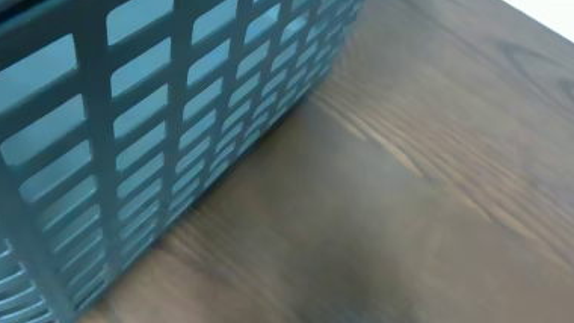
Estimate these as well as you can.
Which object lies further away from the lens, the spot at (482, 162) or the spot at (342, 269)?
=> That's the spot at (482, 162).
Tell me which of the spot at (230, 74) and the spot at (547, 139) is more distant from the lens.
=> The spot at (547, 139), by depth.
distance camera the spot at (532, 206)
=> It's 43.2 centimetres away.
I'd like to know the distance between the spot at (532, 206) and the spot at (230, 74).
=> Close to 33.0 centimetres.
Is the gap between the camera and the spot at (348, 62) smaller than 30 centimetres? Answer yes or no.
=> no
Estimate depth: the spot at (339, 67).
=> Maybe 48.3 centimetres.
